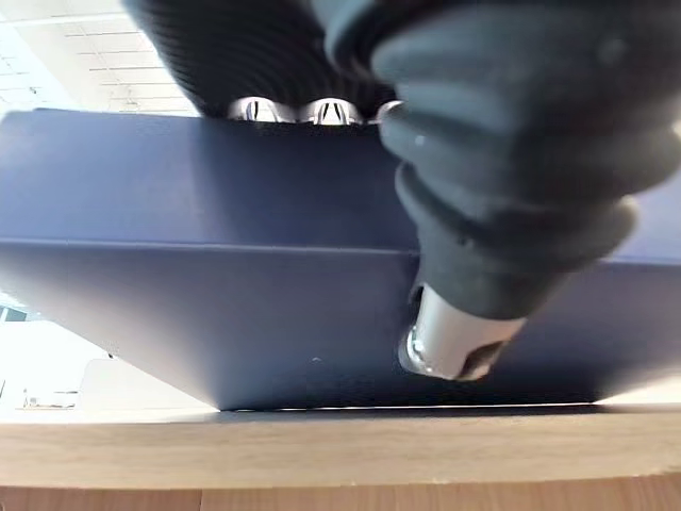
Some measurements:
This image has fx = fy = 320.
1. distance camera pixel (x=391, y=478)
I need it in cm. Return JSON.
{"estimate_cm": 16.7}
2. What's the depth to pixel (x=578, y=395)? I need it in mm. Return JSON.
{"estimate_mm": 158}
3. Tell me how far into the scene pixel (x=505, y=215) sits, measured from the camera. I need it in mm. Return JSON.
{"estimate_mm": 60}
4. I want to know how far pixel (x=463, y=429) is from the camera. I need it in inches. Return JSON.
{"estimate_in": 5.6}
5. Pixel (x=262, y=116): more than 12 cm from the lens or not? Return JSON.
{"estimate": false}
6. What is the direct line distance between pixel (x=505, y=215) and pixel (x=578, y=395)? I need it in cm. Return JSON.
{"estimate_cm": 14.8}
